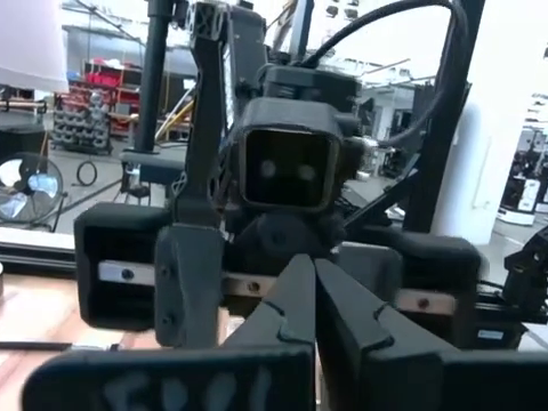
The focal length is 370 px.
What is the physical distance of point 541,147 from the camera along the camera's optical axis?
4788mm

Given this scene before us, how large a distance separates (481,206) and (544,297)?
4.024 meters

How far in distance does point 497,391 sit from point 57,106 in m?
5.878

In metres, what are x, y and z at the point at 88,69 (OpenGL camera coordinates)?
(-2.418, 1.778, -4.858)

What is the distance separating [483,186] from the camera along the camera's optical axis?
415.2 cm

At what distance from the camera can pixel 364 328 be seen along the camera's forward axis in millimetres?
65

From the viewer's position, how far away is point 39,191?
3113 mm

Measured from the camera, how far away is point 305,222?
6.73 inches

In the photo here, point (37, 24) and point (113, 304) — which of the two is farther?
point (37, 24)

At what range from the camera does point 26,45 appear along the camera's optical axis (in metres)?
0.410

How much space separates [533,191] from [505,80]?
178.7 centimetres

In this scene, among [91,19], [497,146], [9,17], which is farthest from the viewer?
[91,19]

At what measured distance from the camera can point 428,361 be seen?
0.041 meters

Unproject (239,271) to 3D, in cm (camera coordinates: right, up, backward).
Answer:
(-1.6, -3.1, -17.5)

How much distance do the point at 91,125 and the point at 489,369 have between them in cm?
562.8

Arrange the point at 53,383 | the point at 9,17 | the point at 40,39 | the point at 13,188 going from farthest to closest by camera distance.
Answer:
the point at 13,188 → the point at 40,39 → the point at 9,17 → the point at 53,383

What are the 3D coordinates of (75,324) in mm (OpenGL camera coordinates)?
(-251, -151, -469)

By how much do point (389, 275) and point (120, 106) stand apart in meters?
5.347

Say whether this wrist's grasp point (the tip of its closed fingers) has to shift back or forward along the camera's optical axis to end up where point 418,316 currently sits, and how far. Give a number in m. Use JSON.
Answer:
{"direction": "forward", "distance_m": 0.069}

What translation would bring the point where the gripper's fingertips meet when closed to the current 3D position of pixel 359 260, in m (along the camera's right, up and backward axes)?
(0.027, -0.006, -0.062)

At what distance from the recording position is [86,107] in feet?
16.248

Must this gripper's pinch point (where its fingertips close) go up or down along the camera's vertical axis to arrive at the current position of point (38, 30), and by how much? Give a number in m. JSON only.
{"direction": "up", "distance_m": 0.220}

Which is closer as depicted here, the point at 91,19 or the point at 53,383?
the point at 53,383

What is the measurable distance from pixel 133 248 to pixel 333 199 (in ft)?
0.325

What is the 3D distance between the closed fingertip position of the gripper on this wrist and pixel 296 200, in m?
0.065

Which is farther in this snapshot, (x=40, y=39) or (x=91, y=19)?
(x=91, y=19)

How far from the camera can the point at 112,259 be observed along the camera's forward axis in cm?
17.9
